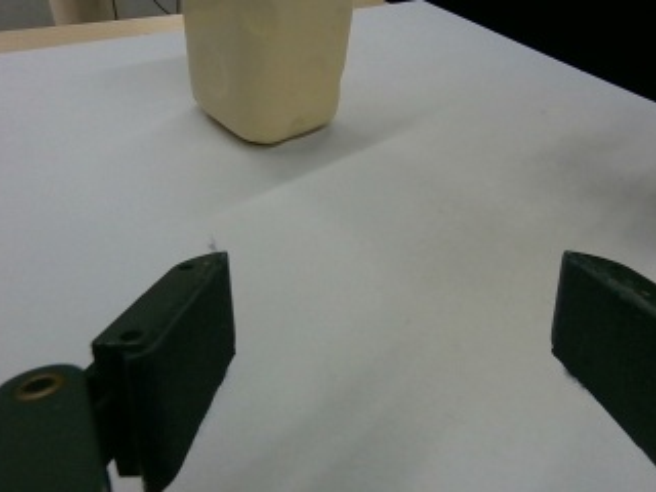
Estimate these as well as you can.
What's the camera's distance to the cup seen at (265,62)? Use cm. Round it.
About 25cm.
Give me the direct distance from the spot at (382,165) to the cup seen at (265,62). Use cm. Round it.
Looks like 10cm.
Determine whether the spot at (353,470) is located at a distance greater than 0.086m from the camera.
Yes.
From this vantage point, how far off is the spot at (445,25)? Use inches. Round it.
It's about 22in away.
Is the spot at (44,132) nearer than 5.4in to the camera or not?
No.
